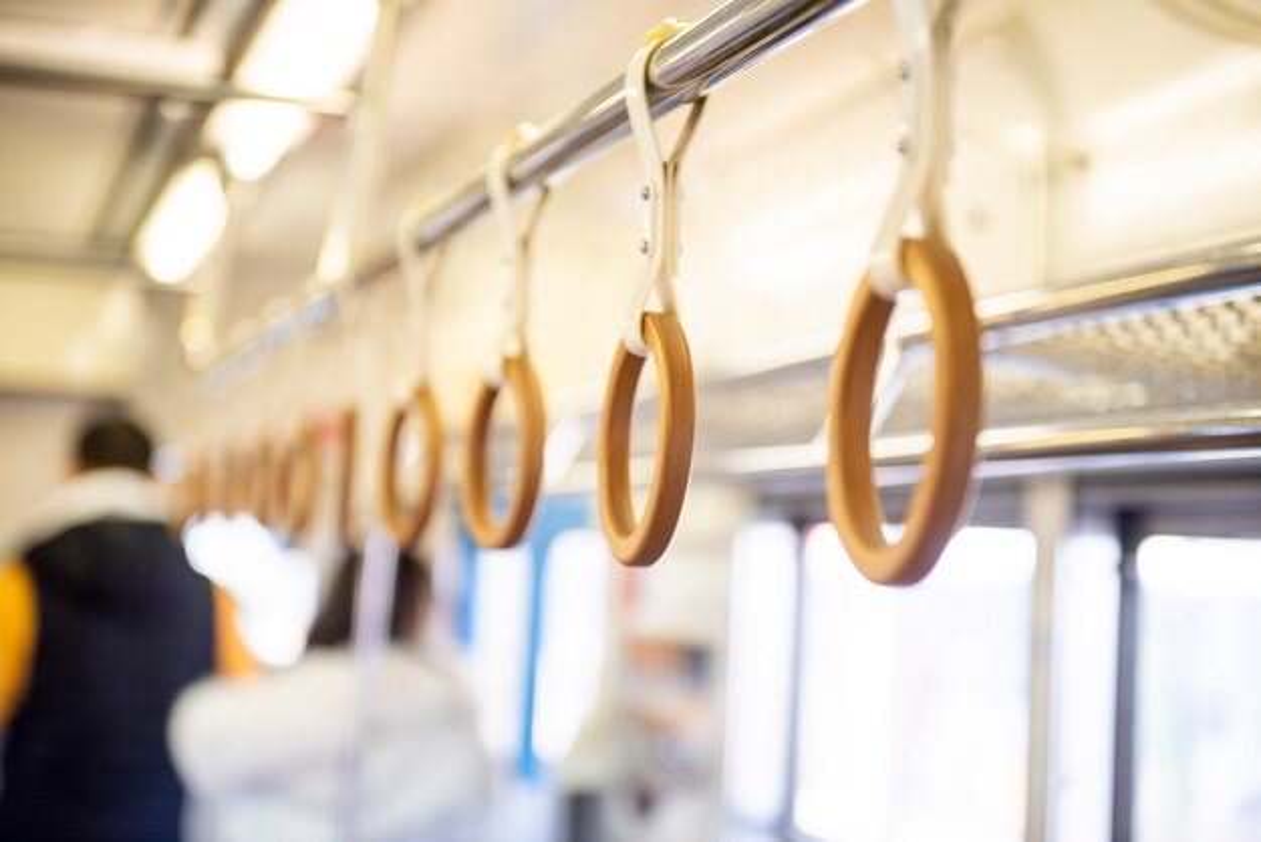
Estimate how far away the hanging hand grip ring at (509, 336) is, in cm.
113.0
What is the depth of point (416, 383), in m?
1.459
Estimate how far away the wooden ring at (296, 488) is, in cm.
204.1
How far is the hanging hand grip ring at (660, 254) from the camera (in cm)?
87.3
